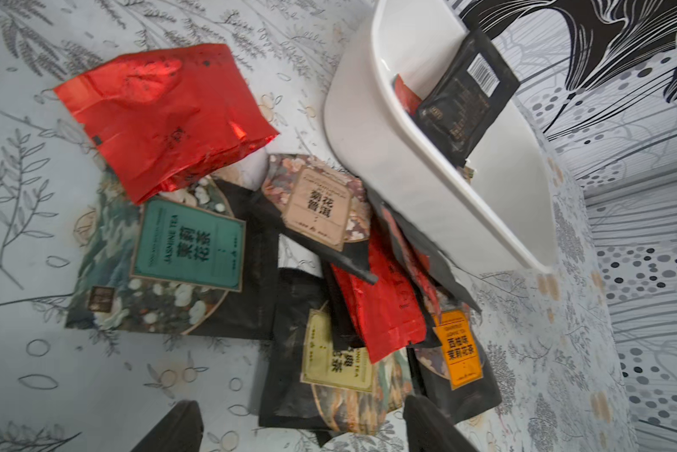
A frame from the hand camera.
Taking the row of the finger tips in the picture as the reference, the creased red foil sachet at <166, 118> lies above it.
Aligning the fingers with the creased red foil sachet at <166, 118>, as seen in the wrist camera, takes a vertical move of 0.078 meters up.
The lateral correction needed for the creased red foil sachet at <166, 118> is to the left.
